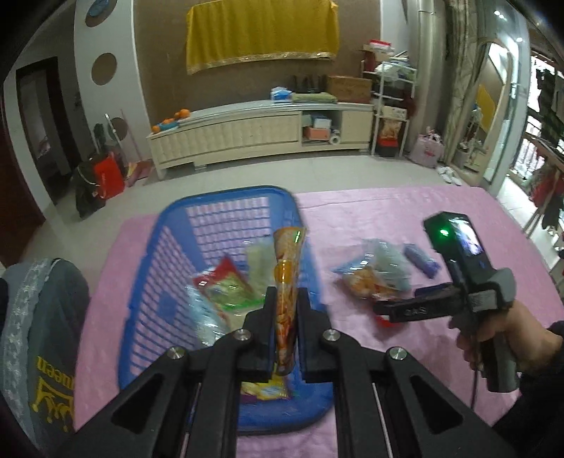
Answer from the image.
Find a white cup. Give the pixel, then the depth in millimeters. The camera can't see the white cup from here.
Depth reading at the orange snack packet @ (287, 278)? Somewhere near 107 mm.
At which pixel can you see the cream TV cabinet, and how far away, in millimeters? (260, 130), 1357 mm
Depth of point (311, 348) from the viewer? Maybe 69 mm.
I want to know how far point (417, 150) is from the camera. I'd say 1445 mm.
